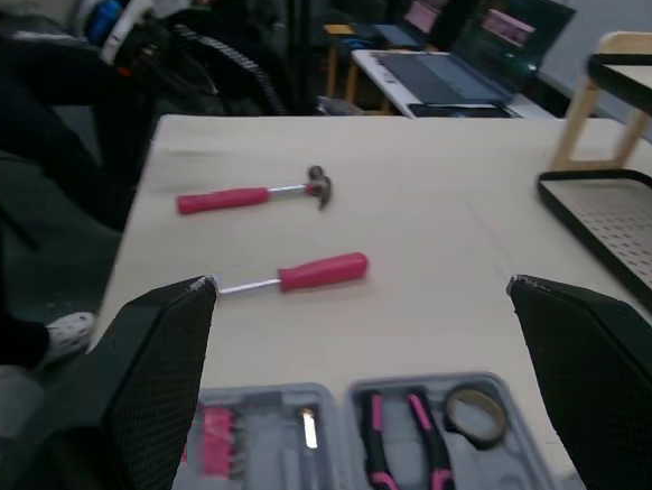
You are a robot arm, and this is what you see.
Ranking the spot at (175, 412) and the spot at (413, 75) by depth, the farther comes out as the spot at (413, 75).
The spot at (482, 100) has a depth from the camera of 105cm.
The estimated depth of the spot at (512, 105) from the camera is 106cm.
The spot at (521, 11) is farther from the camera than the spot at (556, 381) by 101cm.
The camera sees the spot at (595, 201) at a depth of 52cm.
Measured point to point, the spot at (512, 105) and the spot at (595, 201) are 63cm apart.
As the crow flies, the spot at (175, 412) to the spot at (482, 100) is 112cm.
